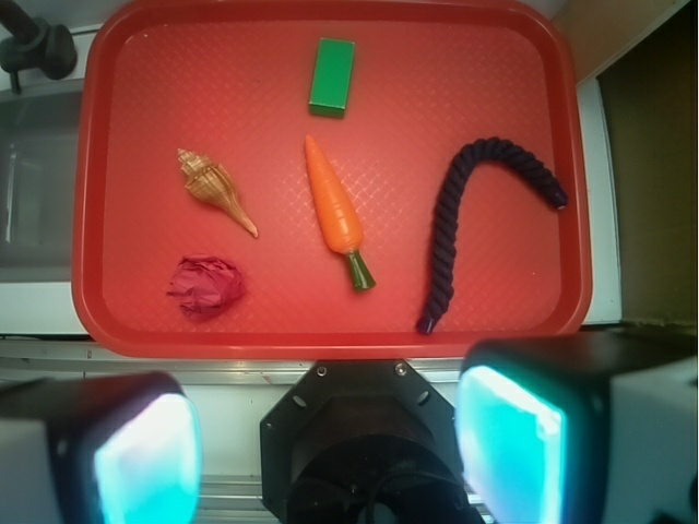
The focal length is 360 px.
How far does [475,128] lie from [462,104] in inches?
0.93

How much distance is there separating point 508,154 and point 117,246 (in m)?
0.328

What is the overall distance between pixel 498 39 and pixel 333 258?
0.804 ft

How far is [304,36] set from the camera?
0.300 m

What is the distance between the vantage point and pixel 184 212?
0.951 feet

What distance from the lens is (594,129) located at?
308 mm

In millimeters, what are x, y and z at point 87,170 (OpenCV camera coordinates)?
(-196, -77, 277)

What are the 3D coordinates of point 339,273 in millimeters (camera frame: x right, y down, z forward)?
(6, 5, 290)

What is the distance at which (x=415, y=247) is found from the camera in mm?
292

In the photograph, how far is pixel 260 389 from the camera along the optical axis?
0.292 meters

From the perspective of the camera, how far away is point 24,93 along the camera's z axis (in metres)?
0.296

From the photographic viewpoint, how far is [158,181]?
0.954 feet

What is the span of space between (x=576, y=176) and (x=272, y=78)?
0.870ft

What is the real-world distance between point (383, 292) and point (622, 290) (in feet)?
0.720

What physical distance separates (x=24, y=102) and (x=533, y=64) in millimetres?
459

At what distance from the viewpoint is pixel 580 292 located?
28.0 cm

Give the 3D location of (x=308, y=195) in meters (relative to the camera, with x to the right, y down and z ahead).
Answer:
(-0.019, -0.058, 0.293)

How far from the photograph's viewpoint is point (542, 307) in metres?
0.291
